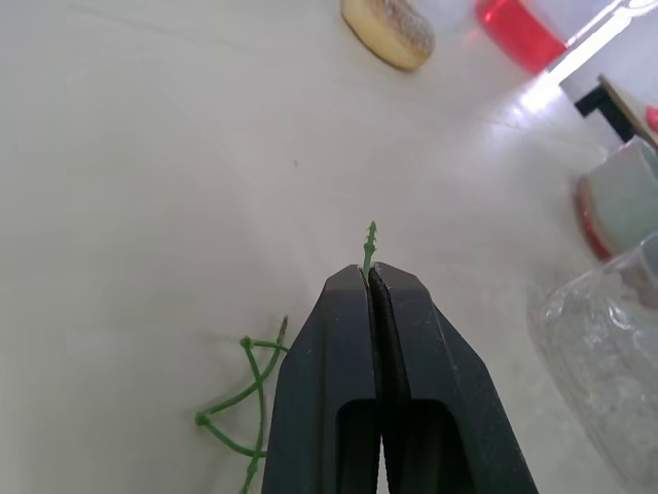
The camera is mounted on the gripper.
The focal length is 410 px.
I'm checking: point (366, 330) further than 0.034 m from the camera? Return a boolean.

True

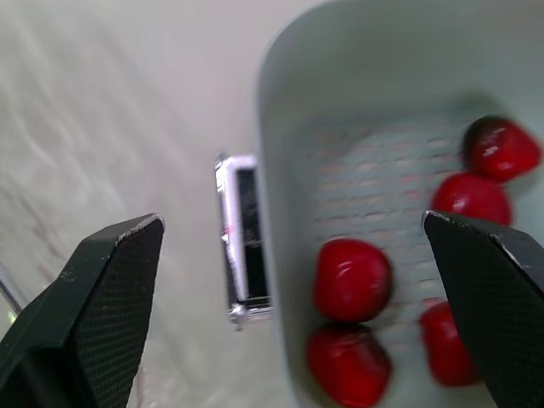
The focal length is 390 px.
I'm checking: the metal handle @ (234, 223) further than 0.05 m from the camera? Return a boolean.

True

